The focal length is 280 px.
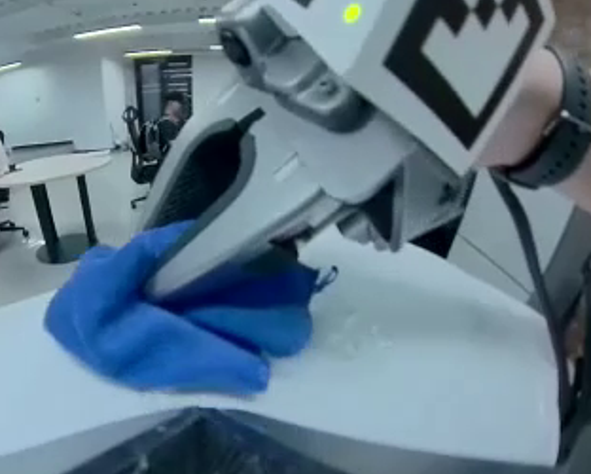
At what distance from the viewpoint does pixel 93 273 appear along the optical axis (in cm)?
10.6

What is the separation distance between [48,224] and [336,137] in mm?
2260

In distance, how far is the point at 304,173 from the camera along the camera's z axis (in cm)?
10.2

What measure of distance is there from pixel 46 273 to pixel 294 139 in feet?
7.504

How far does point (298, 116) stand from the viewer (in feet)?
0.345

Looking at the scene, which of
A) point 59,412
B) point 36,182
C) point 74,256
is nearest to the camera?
point 59,412

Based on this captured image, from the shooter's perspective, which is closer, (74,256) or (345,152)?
(345,152)

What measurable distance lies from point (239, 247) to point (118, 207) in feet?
10.653

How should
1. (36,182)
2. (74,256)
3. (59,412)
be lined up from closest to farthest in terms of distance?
(59,412), (36,182), (74,256)

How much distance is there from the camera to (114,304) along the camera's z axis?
107mm

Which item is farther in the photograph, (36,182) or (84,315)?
(36,182)

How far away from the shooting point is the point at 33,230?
1993 millimetres

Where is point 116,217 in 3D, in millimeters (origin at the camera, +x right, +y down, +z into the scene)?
(-1791, -247, 2513)

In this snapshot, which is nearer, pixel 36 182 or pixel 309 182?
pixel 309 182

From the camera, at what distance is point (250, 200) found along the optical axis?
0.107 m

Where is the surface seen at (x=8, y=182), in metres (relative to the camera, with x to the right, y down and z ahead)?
(-1.701, -0.407, 1.152)

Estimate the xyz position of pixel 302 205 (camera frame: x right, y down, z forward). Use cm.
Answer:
(0.2, -1.1, 10.2)

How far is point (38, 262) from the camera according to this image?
1.600 meters

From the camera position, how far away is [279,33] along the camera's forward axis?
0.100 m

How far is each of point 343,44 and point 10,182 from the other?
2.014 metres

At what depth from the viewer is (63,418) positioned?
0.261 ft

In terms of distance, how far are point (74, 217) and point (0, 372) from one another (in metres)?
3.113

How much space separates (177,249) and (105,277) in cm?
3.7
